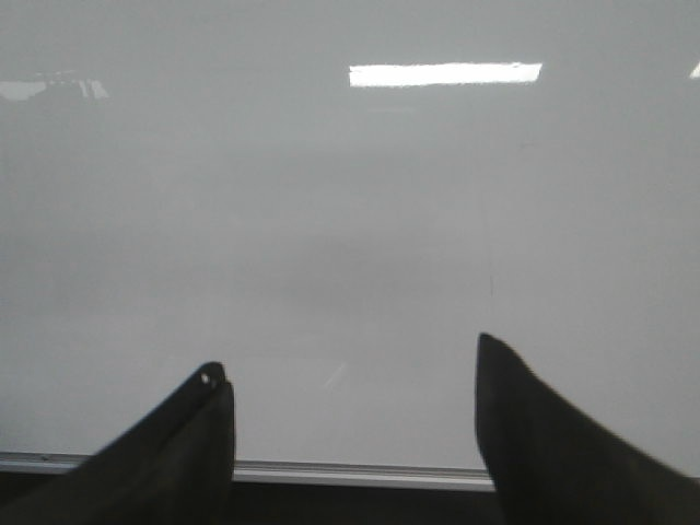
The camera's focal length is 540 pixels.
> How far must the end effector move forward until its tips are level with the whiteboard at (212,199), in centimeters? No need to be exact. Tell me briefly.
Around 27 centimeters to go.
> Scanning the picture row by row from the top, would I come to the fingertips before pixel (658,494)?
Yes.
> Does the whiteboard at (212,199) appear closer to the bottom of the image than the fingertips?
No.
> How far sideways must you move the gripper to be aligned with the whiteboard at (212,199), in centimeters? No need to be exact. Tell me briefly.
Roughly 10 centimeters left.
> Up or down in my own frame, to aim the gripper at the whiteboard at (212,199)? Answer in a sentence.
You'd move down.
